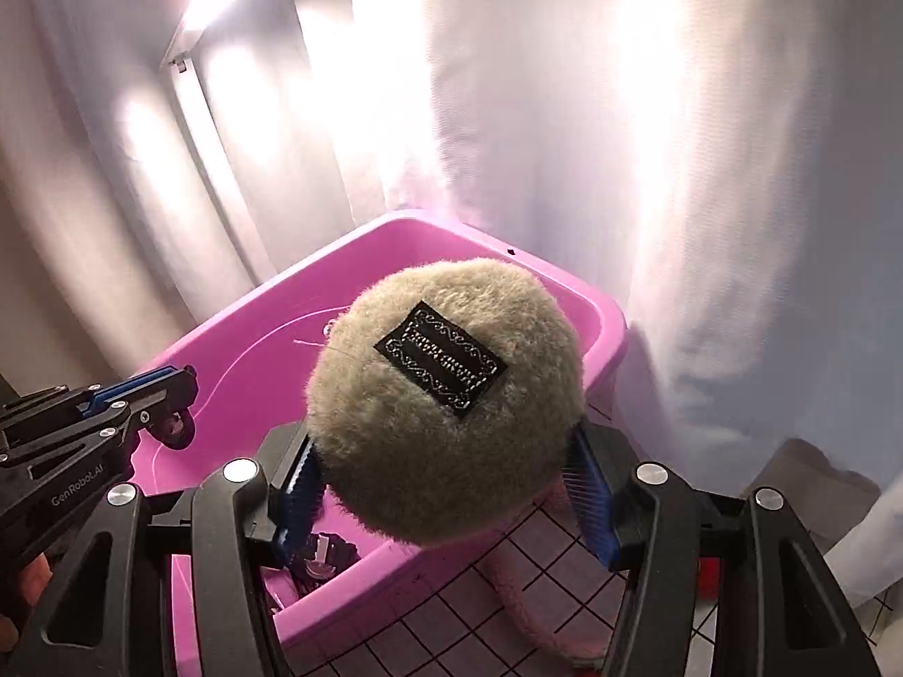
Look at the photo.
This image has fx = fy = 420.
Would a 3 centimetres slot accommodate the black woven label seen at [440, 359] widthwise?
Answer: yes
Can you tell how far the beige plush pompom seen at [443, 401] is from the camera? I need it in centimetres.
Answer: 8.2 centimetres
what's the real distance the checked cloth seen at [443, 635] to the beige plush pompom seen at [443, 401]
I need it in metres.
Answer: 0.310 metres
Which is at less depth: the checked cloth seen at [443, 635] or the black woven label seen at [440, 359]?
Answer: the black woven label
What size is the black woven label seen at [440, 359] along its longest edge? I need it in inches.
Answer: 0.9 inches
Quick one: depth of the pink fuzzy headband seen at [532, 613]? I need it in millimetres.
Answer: 262 millimetres
